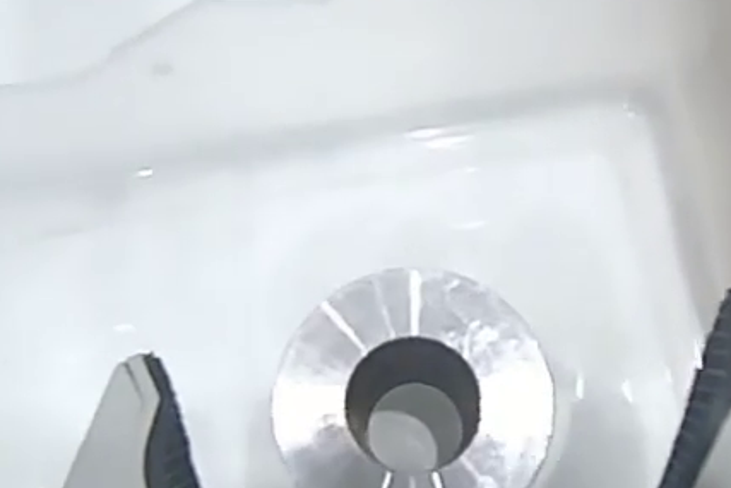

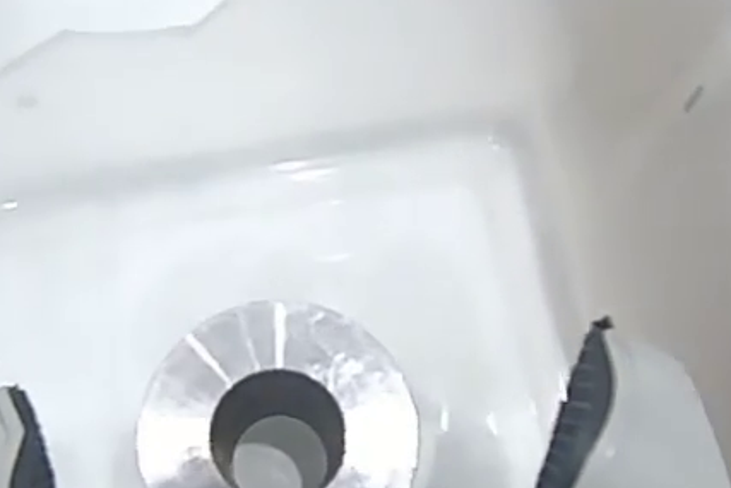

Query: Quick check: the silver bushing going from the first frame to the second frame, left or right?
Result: Left
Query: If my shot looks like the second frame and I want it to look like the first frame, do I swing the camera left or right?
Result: Left
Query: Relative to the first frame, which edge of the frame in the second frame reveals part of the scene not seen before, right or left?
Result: Right
